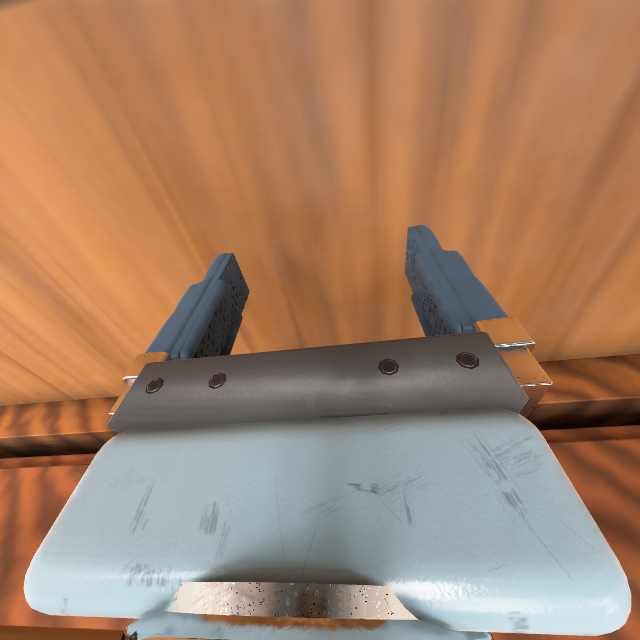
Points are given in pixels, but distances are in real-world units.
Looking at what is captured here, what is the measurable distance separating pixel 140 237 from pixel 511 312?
324 millimetres

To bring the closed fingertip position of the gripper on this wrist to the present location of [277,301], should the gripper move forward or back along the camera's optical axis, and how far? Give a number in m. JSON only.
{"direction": "forward", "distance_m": 0.089}

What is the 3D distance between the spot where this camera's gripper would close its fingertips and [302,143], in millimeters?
74

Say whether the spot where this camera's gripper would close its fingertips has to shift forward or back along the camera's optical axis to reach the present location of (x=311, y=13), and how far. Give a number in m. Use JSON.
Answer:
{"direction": "back", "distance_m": 0.028}

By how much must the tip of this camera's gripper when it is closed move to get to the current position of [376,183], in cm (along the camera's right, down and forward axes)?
(3.7, -5.6, 2.1)

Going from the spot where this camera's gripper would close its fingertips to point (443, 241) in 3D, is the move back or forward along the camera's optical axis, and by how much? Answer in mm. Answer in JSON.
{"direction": "forward", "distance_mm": 47}

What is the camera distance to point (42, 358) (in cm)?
30.2

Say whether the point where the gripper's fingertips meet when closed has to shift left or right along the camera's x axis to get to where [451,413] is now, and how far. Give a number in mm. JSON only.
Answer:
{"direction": "right", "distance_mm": 26}

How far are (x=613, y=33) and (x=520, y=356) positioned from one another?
0.589 feet

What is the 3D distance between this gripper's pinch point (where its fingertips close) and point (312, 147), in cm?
7.2

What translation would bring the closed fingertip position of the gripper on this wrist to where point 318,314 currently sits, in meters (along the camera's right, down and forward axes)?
(-0.002, 0.028, 0.099)

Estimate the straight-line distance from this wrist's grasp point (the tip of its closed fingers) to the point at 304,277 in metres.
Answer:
0.07

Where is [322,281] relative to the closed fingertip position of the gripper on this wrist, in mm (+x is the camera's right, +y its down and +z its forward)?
(2, 0, 73)

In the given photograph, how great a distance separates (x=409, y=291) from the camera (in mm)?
229

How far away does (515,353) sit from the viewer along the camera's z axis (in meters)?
0.07

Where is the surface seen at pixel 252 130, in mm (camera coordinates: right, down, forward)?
(-40, -111, 153)

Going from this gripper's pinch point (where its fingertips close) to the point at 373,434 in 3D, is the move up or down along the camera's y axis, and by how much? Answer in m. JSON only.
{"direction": "down", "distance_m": 0.055}

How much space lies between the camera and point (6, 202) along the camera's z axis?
18.3cm

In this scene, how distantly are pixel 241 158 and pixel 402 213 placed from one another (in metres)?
0.11

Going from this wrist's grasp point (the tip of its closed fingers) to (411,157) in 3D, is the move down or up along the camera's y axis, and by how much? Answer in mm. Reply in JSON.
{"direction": "up", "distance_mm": 67}
